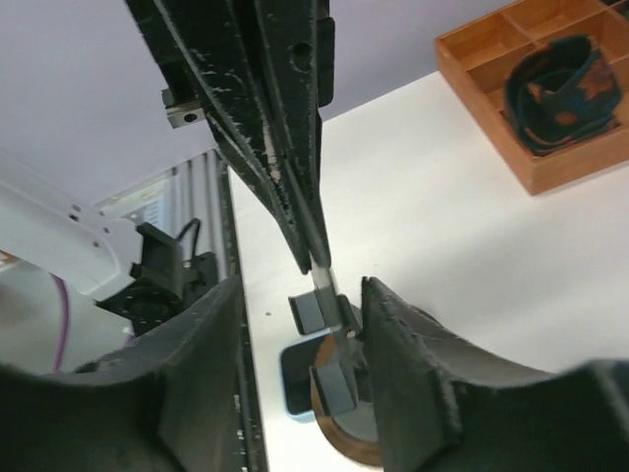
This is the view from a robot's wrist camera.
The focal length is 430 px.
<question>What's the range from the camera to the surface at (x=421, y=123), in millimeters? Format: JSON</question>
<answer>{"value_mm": 557}</answer>
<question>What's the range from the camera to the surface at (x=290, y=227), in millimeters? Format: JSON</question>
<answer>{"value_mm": 162}</answer>
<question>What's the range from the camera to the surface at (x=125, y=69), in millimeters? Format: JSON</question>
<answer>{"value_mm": 568}</answer>
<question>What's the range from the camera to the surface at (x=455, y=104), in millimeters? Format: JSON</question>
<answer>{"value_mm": 555}</answer>
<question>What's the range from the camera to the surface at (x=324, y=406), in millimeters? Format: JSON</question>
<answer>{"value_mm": 188}</answer>
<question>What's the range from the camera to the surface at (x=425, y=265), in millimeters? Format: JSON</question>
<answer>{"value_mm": 443}</answer>
